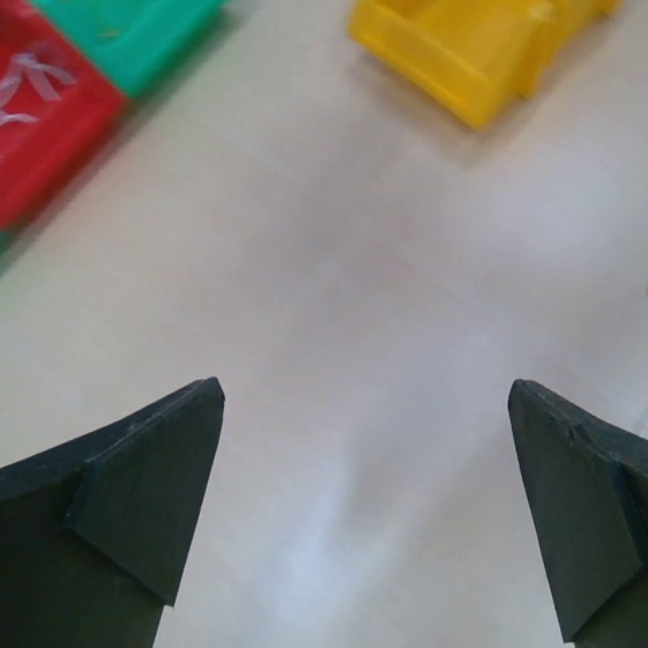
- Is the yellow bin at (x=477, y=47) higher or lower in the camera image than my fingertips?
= higher
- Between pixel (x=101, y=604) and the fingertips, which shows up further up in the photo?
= the fingertips
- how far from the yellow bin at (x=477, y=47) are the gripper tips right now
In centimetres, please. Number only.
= 31.3
